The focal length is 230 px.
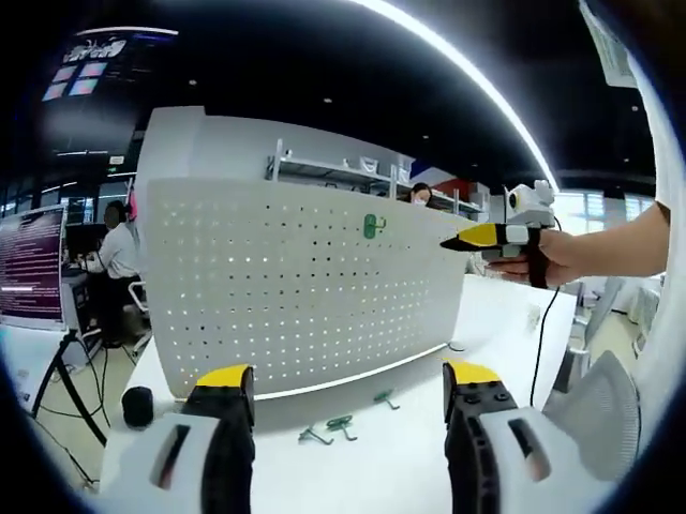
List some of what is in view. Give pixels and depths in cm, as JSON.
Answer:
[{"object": "pegboard", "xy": [289, 290], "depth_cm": 34.5}, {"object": "white tabletop", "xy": [504, 311], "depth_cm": 88.4}]

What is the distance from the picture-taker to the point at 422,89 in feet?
6.364

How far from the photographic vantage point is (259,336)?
1.076 feet

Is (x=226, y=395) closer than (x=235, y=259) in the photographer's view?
Yes

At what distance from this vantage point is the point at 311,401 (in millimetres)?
355

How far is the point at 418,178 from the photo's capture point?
156.46 inches

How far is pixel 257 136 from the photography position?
2461 millimetres

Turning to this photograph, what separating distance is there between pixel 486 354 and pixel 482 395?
1.975 feet

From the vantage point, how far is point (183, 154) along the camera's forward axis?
184.9 cm

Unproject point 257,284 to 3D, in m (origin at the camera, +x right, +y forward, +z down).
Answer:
(-0.132, 0.319, 0.034)

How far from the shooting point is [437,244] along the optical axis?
50.4 cm

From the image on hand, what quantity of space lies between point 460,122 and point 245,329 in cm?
347.2

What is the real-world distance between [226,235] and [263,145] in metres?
2.814

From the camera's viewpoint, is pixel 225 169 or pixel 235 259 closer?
pixel 235 259

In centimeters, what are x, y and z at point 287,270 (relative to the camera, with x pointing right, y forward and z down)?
(-8.9, 33.9, 1.4)

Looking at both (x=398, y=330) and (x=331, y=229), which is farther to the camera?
(x=398, y=330)

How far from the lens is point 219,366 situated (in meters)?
0.298

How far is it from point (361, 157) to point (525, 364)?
281.0cm
